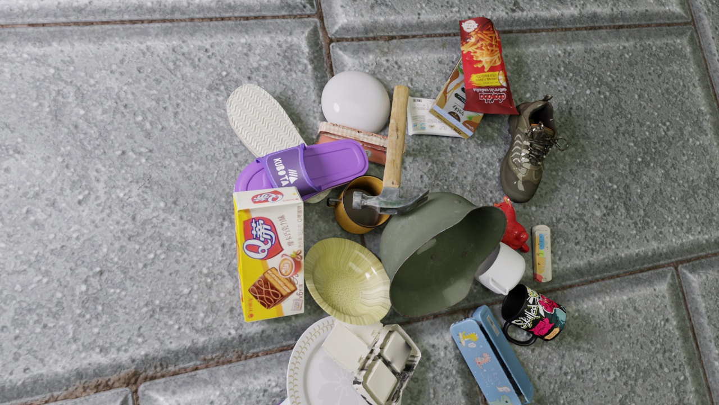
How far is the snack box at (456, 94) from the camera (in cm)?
112.2
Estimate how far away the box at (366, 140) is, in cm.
104.4
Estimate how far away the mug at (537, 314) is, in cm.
106.3
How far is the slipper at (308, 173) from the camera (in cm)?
93.5
